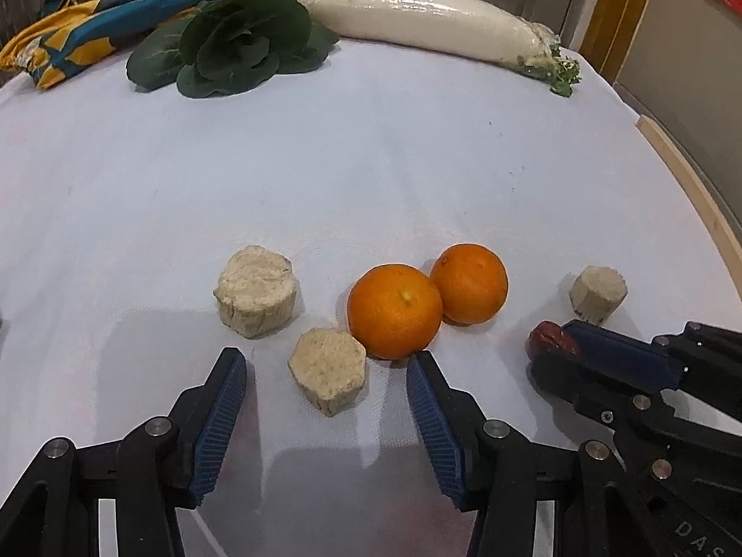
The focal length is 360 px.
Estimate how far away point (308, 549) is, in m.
0.090
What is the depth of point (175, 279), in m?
0.144
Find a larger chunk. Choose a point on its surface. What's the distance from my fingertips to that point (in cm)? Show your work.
Where the fingertips would meet: at (324, 367), depth ≈ 13.1 cm
Larger chunk: at (256, 289), depth ≈ 12.4 cm
Forward = object depth - fingertip depth = 12.4 - 13.1 = -0.7 cm
Right of the fingertips ≈ -2.4 cm
Down from the fingertips ≈ -2.9 cm
Total distance = √(forward² + right² + down²) = √((-0.7)² + (-2.4)² + (-2.9)²) = 3.8 cm
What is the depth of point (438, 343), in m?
0.135
